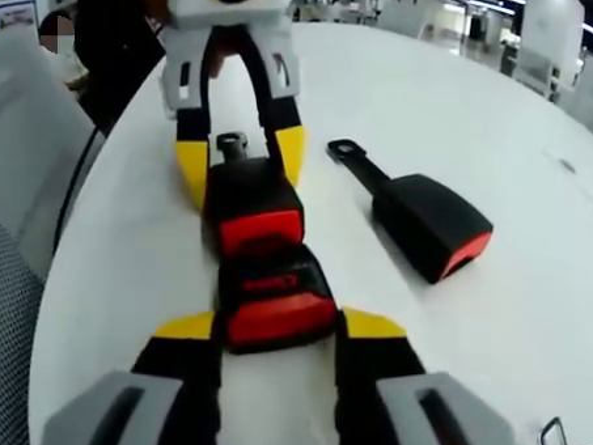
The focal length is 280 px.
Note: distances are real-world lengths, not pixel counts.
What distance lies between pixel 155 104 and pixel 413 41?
1.229m

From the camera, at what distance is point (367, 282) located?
0.147 meters

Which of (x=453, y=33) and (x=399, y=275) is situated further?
(x=453, y=33)

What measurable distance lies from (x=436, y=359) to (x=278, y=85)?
188 millimetres

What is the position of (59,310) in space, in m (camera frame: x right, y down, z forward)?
(-0.137, 0.058, 0.113)

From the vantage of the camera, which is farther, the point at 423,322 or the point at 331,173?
the point at 331,173

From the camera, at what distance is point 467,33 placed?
12.778ft

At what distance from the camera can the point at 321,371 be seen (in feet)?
0.368

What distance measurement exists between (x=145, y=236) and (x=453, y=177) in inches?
9.98

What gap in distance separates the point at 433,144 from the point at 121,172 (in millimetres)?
313

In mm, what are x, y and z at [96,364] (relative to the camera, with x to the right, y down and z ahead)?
(-96, 75, 98)

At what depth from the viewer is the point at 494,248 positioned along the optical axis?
16.4 centimetres

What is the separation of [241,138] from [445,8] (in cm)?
651.4

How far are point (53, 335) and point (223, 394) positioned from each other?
0.342 feet

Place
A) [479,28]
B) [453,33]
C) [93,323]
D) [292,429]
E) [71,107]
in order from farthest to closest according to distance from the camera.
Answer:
1. [453,33]
2. [479,28]
3. [71,107]
4. [93,323]
5. [292,429]

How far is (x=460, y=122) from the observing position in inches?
12.58

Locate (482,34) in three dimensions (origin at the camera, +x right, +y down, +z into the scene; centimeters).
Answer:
(390.6, -356.5, 365.0)

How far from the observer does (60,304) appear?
0.116 meters

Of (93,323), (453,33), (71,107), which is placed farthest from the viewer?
(453,33)

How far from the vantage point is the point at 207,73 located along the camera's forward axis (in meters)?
0.165

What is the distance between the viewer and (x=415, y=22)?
1.095 metres

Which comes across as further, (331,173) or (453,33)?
(453,33)

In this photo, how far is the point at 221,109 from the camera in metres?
0.306
